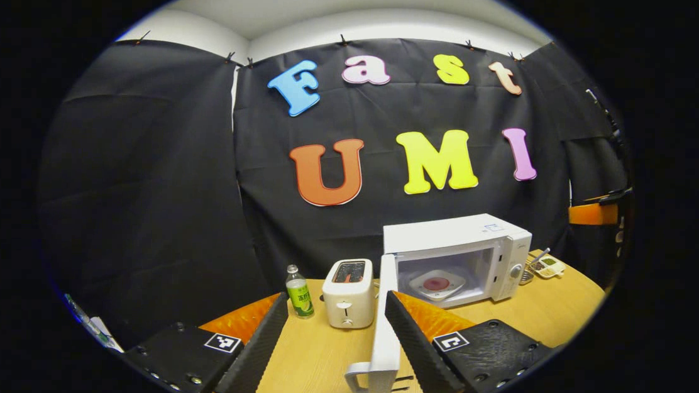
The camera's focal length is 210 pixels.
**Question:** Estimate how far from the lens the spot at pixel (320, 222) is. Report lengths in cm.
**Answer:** The camera is 80.5 cm from the spot at pixel (320, 222).

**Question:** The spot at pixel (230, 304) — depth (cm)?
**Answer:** 61.5 cm, roughly.

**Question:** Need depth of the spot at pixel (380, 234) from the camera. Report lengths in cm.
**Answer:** 79.3 cm.

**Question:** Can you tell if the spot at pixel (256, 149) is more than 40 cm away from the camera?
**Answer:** yep

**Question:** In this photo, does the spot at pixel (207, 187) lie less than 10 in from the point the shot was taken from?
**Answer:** nope

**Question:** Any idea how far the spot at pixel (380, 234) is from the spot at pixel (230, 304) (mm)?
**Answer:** Straight line: 729 mm.

